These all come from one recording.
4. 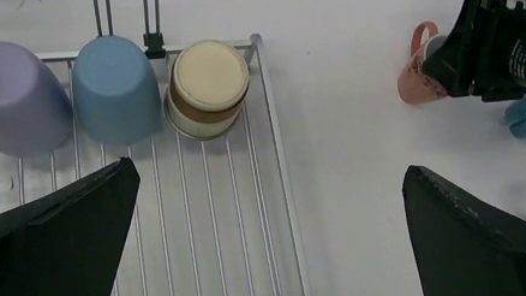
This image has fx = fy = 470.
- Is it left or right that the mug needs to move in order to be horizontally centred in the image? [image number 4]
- Left
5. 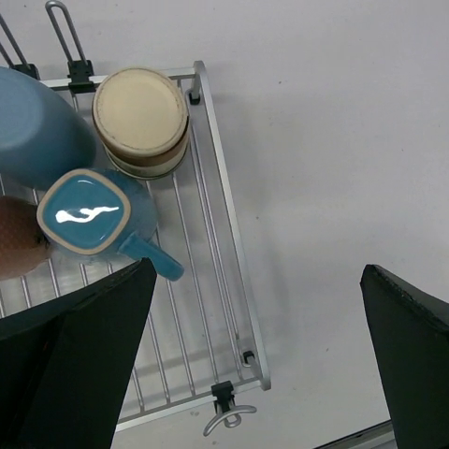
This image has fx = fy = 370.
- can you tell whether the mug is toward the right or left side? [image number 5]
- Left
